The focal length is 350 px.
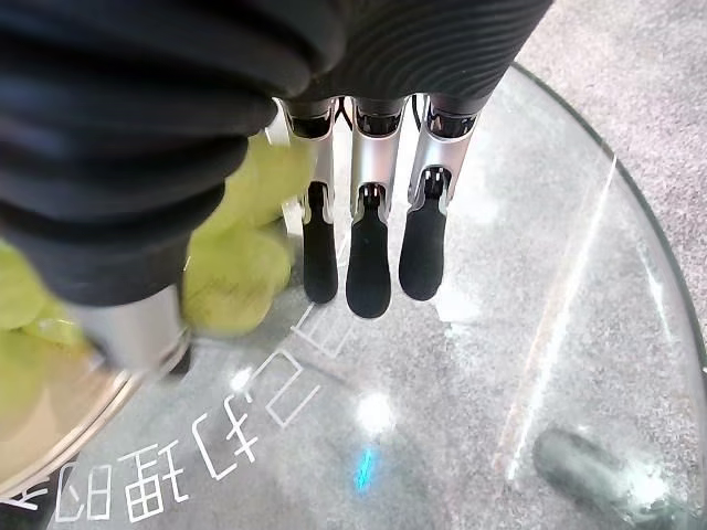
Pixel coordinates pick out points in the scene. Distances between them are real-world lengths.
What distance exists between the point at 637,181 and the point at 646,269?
0.148m

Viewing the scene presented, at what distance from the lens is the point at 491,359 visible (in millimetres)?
497

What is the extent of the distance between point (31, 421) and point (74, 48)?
4.96 inches

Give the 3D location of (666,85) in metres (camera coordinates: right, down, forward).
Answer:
(0.564, -0.339, 0.595)

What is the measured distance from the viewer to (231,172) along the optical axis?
0.209 ft

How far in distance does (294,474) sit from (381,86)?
1.704ft

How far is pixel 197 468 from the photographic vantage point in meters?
0.518

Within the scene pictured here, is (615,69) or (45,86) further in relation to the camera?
(615,69)

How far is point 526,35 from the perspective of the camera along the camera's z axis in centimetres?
7.7

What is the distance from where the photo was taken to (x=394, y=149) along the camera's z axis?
127 millimetres

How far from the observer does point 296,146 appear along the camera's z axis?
0.433ft

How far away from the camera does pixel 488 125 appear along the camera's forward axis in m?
0.610

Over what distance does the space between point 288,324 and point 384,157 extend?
45.5 cm

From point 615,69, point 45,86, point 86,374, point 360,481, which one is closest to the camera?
point 45,86

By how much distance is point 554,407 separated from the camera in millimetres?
473

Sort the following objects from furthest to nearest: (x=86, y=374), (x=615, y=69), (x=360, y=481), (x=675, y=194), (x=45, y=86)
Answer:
1. (x=615, y=69)
2. (x=675, y=194)
3. (x=360, y=481)
4. (x=86, y=374)
5. (x=45, y=86)

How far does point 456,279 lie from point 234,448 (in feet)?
1.354

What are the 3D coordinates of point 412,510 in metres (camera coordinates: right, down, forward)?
(0.099, 0.294, 0.460)

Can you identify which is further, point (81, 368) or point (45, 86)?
point (81, 368)

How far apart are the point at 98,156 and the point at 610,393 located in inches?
23.69

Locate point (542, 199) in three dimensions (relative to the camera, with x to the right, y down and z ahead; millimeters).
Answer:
(328, -134, 563)

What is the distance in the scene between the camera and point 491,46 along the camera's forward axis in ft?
0.242
